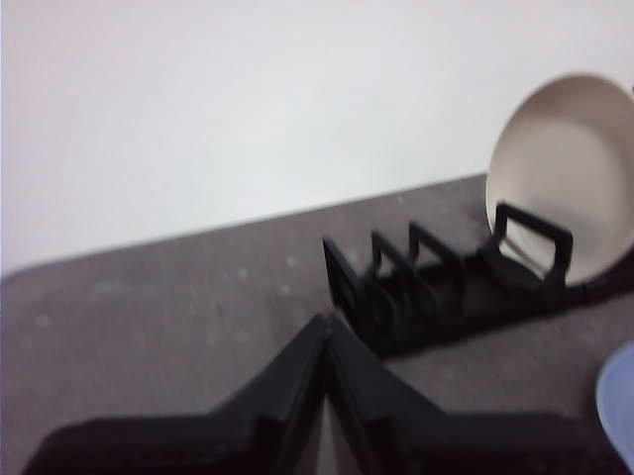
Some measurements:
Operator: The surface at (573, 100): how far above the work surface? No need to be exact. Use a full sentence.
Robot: Relative to the work surface, the height of the surface at (573, 100) is 0.17 metres.
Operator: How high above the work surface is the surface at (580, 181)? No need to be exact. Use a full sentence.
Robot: Relative to the work surface, the height of the surface at (580, 181) is 0.10 metres.
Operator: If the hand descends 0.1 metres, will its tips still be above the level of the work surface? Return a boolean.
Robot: True.
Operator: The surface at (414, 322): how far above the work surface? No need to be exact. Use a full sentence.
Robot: Relative to the work surface, the height of the surface at (414, 322) is 0.02 metres.
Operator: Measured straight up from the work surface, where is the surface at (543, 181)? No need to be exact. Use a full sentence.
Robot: The surface at (543, 181) is 0.09 metres above the work surface.
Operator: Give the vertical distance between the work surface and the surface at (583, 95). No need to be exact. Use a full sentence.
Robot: Relative to the work surface, the height of the surface at (583, 95) is 0.18 metres.
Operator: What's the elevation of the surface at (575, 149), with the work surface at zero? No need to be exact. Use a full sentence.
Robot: The surface at (575, 149) is 0.13 metres above the work surface.
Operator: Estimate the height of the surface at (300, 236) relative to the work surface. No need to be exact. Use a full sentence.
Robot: Relative to the work surface, the height of the surface at (300, 236) is 0.00 metres.
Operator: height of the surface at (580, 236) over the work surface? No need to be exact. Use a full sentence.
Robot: Measured up from the work surface, the surface at (580, 236) is at 0.06 metres.
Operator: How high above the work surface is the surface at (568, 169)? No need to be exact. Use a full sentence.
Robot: Relative to the work surface, the height of the surface at (568, 169) is 0.11 metres.
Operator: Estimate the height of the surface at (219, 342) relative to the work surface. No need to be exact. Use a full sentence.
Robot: Measured up from the work surface, the surface at (219, 342) is at 0.00 metres.
